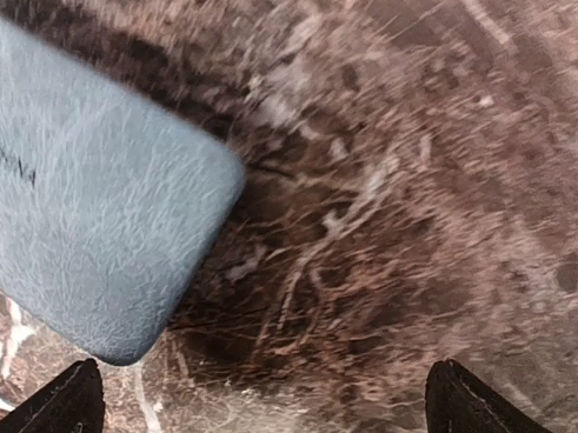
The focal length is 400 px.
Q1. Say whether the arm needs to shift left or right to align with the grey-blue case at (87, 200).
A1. left

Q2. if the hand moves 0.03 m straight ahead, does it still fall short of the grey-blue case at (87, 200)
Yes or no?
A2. no

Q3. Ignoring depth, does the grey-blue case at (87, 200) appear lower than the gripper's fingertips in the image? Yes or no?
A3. no

